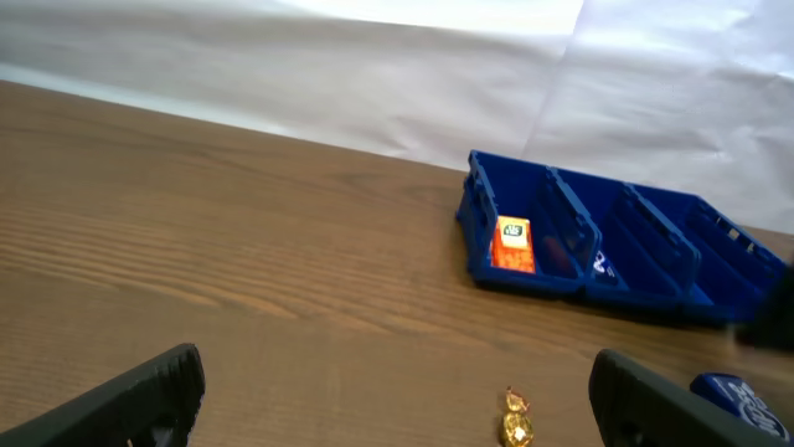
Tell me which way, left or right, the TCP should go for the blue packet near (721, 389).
Right

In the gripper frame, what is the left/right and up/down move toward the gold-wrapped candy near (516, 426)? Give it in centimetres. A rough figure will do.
8 centimetres right; 16 centimetres down

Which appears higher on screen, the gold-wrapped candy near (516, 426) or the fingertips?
The fingertips

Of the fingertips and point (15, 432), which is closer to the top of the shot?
The fingertips

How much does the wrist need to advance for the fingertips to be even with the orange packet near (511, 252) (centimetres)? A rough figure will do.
~27 centimetres

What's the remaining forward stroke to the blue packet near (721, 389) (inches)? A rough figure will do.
~6 inches

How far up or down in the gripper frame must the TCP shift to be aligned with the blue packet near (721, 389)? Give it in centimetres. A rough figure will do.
18 centimetres down

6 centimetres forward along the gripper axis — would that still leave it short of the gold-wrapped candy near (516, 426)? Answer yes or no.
Yes

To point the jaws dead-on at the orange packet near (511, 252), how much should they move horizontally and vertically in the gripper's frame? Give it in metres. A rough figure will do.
0.10 metres right; 0.12 metres down

